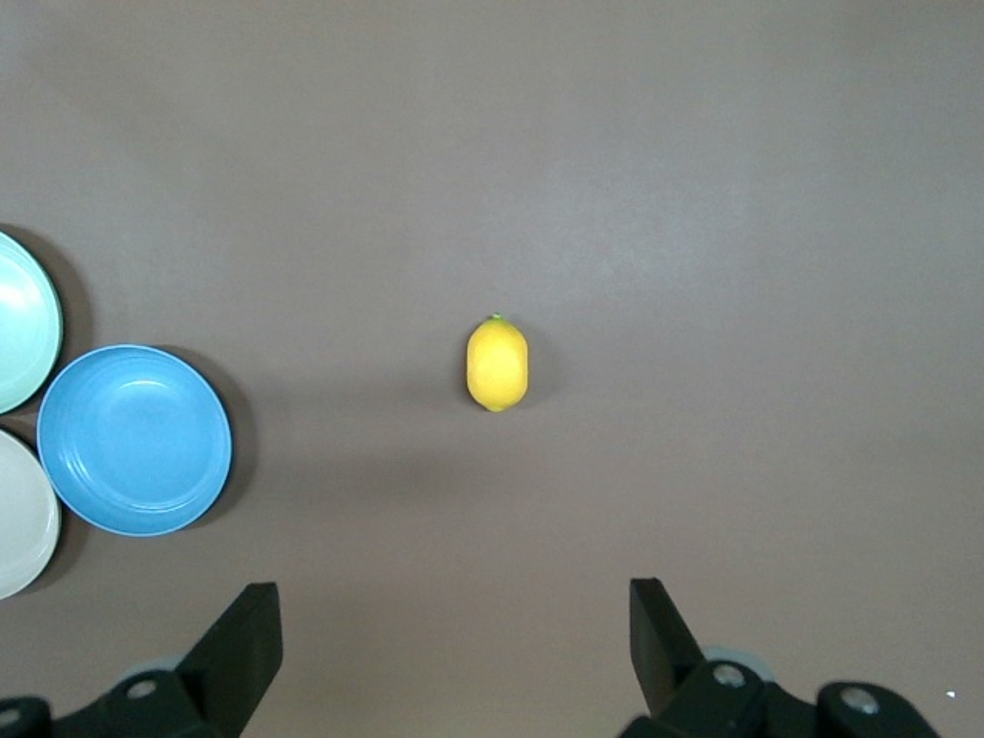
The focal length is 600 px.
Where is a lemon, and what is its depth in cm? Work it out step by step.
Location: (497, 345)
Endpoints: (496, 314), (496, 411)
Size in pixels = 411 - 314 = 97 px
Actual size: about 9.2 cm
Depth = focal length * actual size / size in pixels = 600 * 9.2 / 97 = 56.9 cm
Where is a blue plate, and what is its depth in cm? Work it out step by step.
Location: (134, 437)
Endpoints: (39, 441), (231, 441)
Size in pixels = 231 - 39 = 192 px
Actual size: about 19.5 cm
Depth = focal length * actual size / size in pixels = 600 * 19.5 / 192 = 60.9 cm
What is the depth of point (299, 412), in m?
0.617
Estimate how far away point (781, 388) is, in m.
0.600
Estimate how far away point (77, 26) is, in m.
0.576
